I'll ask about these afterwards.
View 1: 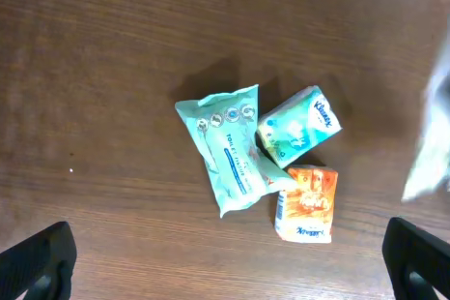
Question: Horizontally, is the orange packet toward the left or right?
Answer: right

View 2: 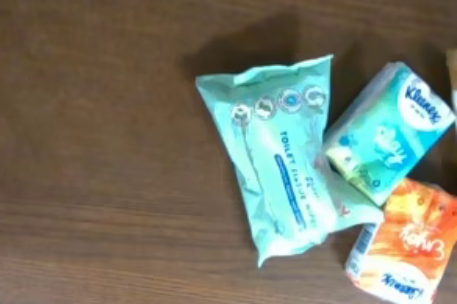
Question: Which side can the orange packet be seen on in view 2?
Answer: right

